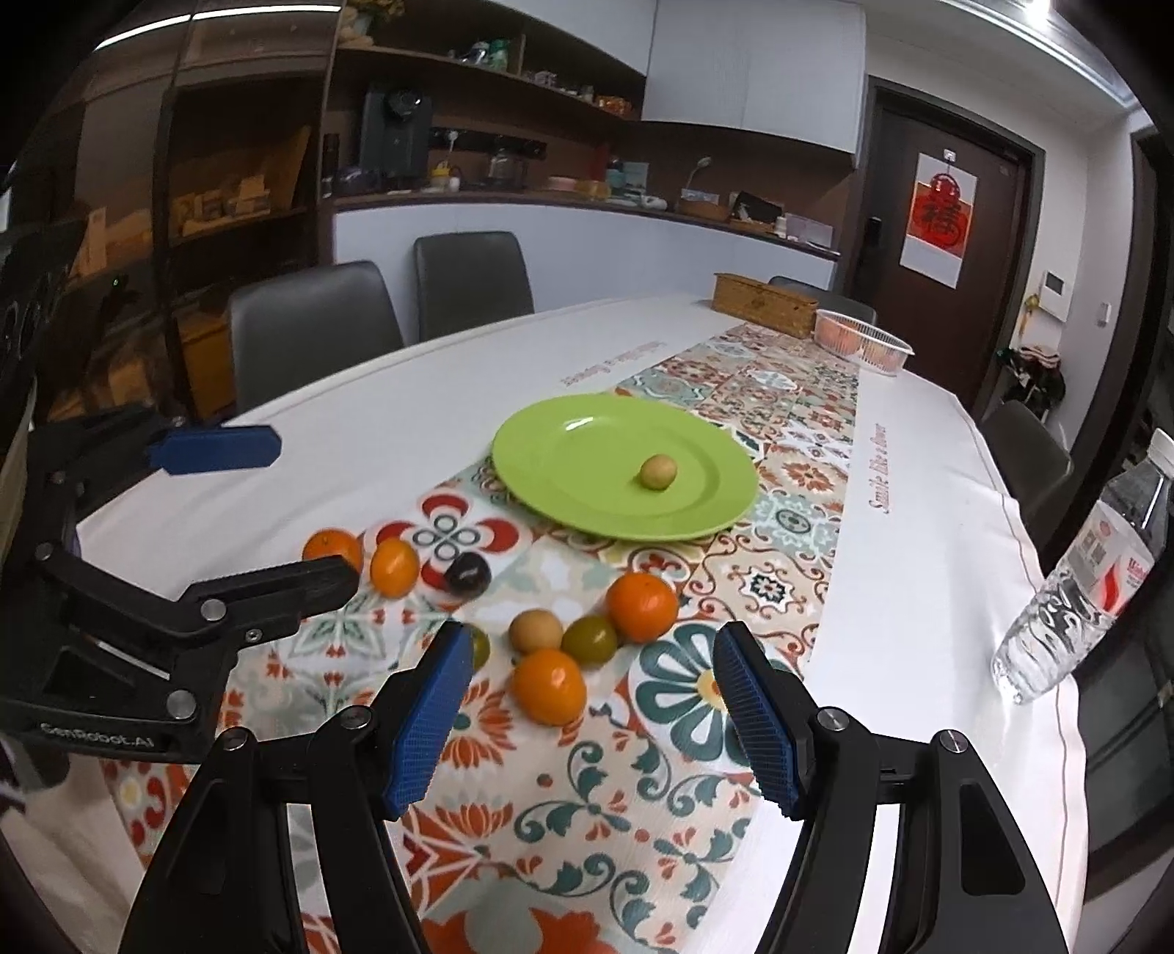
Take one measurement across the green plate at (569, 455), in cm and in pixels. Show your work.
True size ≈ 21.4 cm
Edges: (492, 448), (757, 486)
Size in pixels = √((757 − 492)² + (486 − 448)²) = 268 px
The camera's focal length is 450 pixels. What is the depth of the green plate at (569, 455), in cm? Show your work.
Depth = focal length × true size ÷ size in pixels = 450 × 21.4 ÷ 268 = 35.9 cm
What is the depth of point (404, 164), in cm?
108.4
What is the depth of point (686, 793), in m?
0.174
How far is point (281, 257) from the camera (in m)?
0.941
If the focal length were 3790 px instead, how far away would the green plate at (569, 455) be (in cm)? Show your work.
Depth = focal length × true size ÷ size in pixels = 3790 × 21.4 ÷ 268 = 302.6 cm
